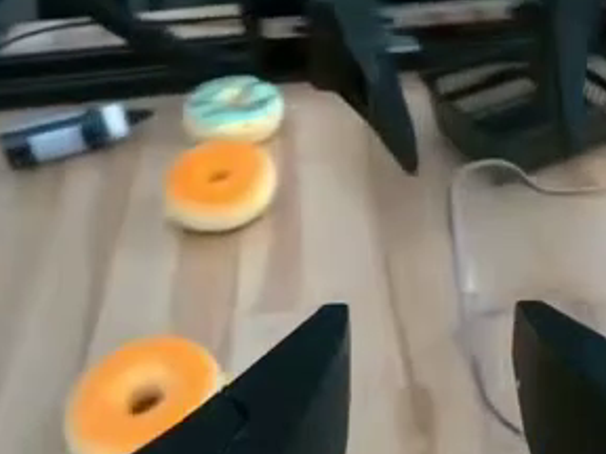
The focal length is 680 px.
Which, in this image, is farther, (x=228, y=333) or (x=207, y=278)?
(x=207, y=278)

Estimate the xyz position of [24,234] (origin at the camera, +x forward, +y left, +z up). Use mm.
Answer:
(517, 198, -5)

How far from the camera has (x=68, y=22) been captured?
2.502 ft

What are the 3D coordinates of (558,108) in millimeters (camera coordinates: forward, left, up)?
(271, -105, 49)

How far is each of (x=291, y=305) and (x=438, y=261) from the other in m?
0.100

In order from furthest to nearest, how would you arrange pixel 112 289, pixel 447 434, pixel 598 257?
pixel 112 289, pixel 598 257, pixel 447 434

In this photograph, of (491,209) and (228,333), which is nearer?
(228,333)

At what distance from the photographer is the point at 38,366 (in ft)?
1.389

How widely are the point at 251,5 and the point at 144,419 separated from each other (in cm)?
20.7

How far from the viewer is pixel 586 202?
0.469 metres

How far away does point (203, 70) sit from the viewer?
2.056ft

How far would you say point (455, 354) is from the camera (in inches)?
15.28

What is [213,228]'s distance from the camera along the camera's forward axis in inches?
19.09

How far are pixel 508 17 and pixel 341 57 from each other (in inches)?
3.15

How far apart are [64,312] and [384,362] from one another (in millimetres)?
208

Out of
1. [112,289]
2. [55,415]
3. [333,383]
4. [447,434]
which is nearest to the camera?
[333,383]

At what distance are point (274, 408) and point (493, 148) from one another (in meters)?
0.440

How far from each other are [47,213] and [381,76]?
0.348 m

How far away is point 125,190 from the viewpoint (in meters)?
0.545

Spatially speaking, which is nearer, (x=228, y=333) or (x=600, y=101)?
(x=228, y=333)

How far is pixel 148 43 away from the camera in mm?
612

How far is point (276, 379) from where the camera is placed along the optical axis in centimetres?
8.0

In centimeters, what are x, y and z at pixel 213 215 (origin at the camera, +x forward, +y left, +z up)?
(48.0, 5.9, 0.8)
